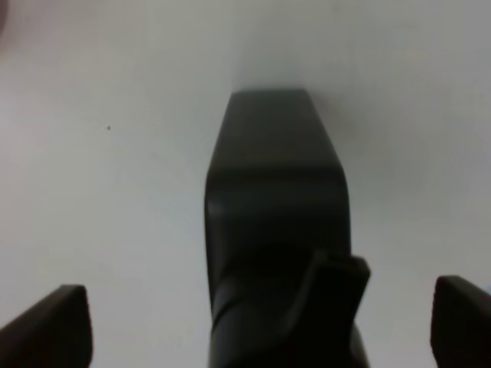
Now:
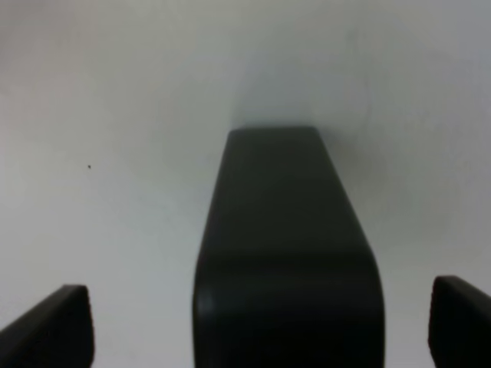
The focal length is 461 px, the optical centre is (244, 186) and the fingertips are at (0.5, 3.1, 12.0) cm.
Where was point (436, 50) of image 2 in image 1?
[410, 19]
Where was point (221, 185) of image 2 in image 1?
[223, 127]
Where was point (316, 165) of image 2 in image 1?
[302, 113]
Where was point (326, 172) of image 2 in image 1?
[310, 117]
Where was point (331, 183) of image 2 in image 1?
[313, 124]
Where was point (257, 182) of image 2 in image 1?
[253, 124]
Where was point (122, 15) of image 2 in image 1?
out of view
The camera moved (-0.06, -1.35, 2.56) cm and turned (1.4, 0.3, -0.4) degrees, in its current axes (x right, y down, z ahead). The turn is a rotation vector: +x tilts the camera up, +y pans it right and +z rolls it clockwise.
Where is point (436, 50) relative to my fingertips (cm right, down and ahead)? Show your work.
In image 1: (410, 19)
Lens distortion: small
Corrected for the turn = (410, 19) rotated by (-1.4, -0.3, 0.4) degrees = (407, 33)
Shift in x = 407 - 436 = -29 px
Pixels from centre = 407 - 244 = 163 px
Depth = (focal length * move right - pixels from centre * move ahead) / shift = (461 * (-0.06) - 163 * 2.56) / (-29) = (-27.66 - 417.28) / (-29) = -444.94 / (-29) = 15.3 cm
Right of the camera = (x - centre x) * depth / focal length = (436 - 244) * 15.3 / 461 = 6.4 cm
Down from the camera = (y - centre y) * depth / focal length = (50 - 186) * 15.3 / 461 = -4.5 cm
From the fingertips = (right, down, depth) - fingertips = (6.4, -4.5, 15.3) - (0.5, 3.1, 12.0) = (5.9, -7.6, 3.3) cm
If I closed now, would that point be between the fingertips? no
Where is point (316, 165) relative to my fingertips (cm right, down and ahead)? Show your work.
In image 1: (302, 113)
Lens distortion: small
Corrected for the turn = (302, 113) rotated by (-1.4, -0.3, 0.4) degrees = (300, 125)
Shift in y = 125 - 165 = -40 px
Pixels from centre = 125 - 186 = -61 px
Depth = (focal length * move down - pixels from centre * move ahead) / shift = (461 * (-1.35) - (-61) * 2.56) / (-40) = (-622.35 - (-156.16)) / (-40) = -466.19 / (-40) = 11.7 cm
Right of the camera = (x - centre x) * depth / focal length = (316 - 244) * 11.7 / 461 = 1.8 cm
Down from the camera = (y - centre y) * depth / focal length = (165 - 186) * 11.7 / 461 = -0.5 cm
From the fingertips = (right, down, depth) - fingertips = (1.8, -0.5, 11.7) - (0.5, 3.1, 12.0) = (1.3, -3.6, -0.3) cm
If I closed now, would that point be between the fingertips? no
